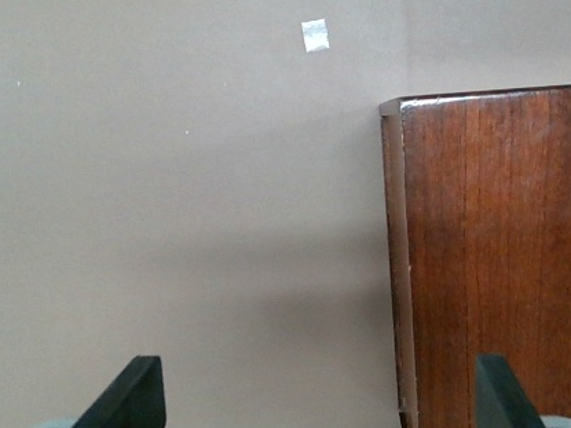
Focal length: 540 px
Q: Let me check the distance from pixel (57, 256) to pixel (509, 304). Report lengths in inches. Round it. Use a full sentence.
A: A string stretched from pixel (57, 256) to pixel (509, 304) would measure 19 in.
Q: What's the camera depth reading for pixel (318, 391) (inches)? Round it. Tell me briefly.
A: The distance between the lens and pixel (318, 391) is 24 in.
Q: camera to pixel (524, 273) distance pls
Report lengths in inches. Round it. Tell me briefly.
A: The depth at pixel (524, 273) is 14 in.
Q: Please compute the straight-line distance between pixel (198, 339) and pixel (8, 292). Report lengths in inches. Round it. Tell me briefly.
A: The Euclidean distance from pixel (198, 339) to pixel (8, 292) measures 9 in.
Q: Pixel (198, 339) is how far from the camera (inches)? Round it. Tell me briefly.
A: In camera coordinates, pixel (198, 339) has a depth of 24 in.
Q: For this image, determine the depth of pixel (372, 97). Report lengths in inches. Round it. Tell me briefly.
A: The distance between the lens and pixel (372, 97) is 21 in.
Q: Find the distance between pixel (57, 256) and the camera. Report lengths in inches. Round it. Tell me briefly.
A: From the lens, pixel (57, 256) is about 24 in away.
Q: What is the distance between pixel (524, 273) and pixel (372, 97), measured point to point (inches)? Round it. Use a full sentence.
A: The real-world distance between pixel (524, 273) and pixel (372, 97) is approximately 10 in.
